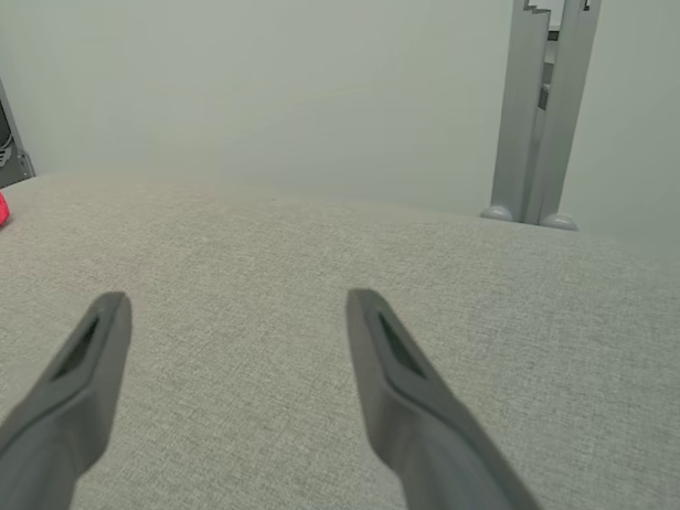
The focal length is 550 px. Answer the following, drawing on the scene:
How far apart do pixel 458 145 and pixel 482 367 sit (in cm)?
48.4

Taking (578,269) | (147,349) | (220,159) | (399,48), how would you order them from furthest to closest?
(220,159), (399,48), (578,269), (147,349)

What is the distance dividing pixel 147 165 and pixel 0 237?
551 mm

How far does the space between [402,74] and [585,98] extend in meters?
0.200

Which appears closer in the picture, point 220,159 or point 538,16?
point 538,16

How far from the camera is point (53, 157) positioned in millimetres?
1072

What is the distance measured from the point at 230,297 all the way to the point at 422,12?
474mm

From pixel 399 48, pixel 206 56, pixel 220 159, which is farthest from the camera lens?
pixel 220 159

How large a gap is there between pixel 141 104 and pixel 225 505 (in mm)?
826

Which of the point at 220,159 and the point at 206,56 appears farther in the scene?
the point at 220,159

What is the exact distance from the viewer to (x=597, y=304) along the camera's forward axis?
1.108 ft

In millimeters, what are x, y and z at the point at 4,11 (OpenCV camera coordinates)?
(-624, -466, 924)

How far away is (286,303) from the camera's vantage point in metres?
0.336

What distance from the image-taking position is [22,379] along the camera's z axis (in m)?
0.281

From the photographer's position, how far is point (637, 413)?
0.265 m

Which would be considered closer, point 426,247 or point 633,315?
point 633,315

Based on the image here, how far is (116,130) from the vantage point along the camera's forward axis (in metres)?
0.956

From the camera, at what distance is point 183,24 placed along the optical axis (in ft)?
2.603

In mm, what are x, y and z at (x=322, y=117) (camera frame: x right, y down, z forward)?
(-25, -193, 782)

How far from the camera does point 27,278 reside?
0.373 meters

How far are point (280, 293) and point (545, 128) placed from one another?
0.456 m

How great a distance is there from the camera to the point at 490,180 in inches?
28.96

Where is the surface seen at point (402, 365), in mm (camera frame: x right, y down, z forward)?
(10, 18, 92)
